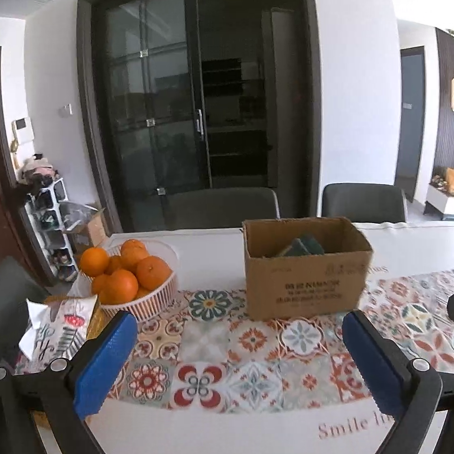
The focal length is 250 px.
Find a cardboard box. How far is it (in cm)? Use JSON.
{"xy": [308, 274], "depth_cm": 42.5}
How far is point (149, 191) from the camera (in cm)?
175.3
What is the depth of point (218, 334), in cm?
46.7
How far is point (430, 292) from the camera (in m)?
0.49
